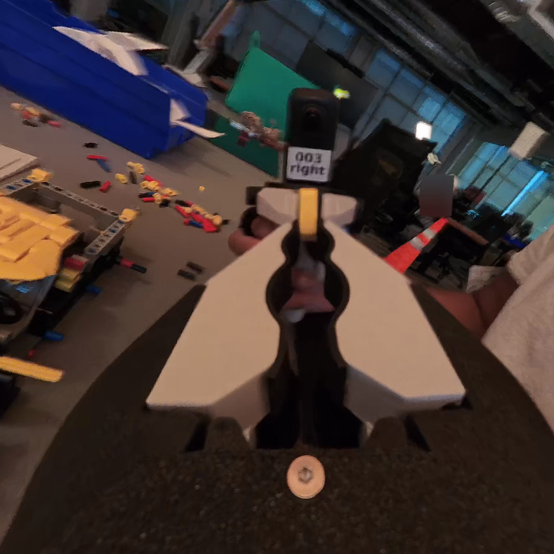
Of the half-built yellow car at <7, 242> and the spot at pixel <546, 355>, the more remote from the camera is the spot at pixel <546, 355>.
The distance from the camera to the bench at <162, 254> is 328 millimeters.
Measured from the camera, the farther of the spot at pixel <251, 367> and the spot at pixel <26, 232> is the spot at pixel <26, 232>.
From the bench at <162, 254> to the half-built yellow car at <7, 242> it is 162 millimeters.
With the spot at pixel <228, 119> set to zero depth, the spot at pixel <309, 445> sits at -886 millimeters.
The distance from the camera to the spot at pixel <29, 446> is 168 millimeters.
